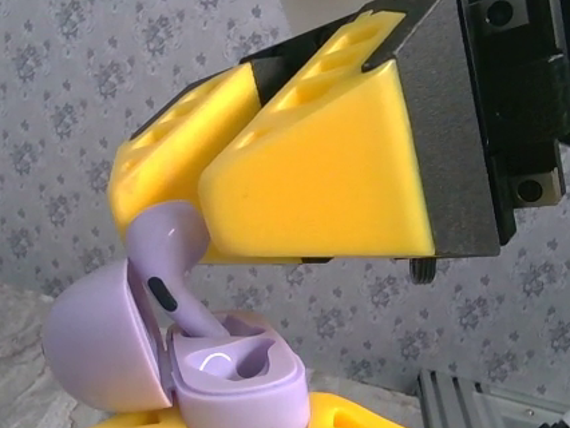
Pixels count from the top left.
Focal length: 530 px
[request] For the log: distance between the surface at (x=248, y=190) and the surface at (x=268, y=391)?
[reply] The surface at (x=268, y=391) lies at a distance from the surface at (x=248, y=190) of about 1.3 inches.
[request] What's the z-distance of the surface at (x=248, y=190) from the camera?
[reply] The range from the camera to the surface at (x=248, y=190) is 3.5 inches.
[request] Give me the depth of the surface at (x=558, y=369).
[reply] The image puts the surface at (x=558, y=369) at a depth of 27.6 inches.
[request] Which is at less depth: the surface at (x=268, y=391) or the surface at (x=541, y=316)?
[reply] Of the surface at (x=268, y=391) and the surface at (x=541, y=316), the lower depth value goes to the surface at (x=268, y=391).
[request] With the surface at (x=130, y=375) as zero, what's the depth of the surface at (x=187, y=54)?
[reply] Taking the surface at (x=130, y=375) as the reference, the surface at (x=187, y=54) is farther away by 22.5 inches.
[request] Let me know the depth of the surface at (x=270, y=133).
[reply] Looking through the camera, the surface at (x=270, y=133) is about 3.6 inches away.
